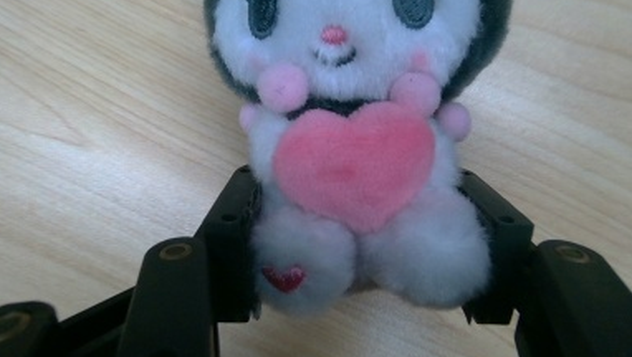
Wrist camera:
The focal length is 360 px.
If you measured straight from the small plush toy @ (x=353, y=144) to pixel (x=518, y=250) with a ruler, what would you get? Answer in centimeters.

4.0 centimetres.

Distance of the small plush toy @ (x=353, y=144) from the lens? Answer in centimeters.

7.2 centimetres.

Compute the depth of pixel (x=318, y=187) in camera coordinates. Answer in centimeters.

7.4 centimetres.

